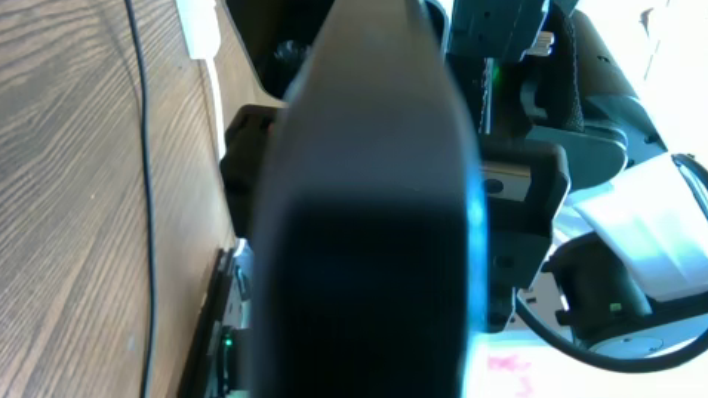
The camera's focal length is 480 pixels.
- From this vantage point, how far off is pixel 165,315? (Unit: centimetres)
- About 41.3 centimetres.
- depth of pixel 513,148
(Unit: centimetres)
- About 13.8 centimetres.
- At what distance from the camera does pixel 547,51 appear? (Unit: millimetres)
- About 186 millimetres.
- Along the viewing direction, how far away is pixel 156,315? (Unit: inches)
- About 15.6 inches.
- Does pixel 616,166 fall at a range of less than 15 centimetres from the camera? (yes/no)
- No.
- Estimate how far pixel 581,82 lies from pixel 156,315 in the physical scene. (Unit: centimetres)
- About 35.5 centimetres.
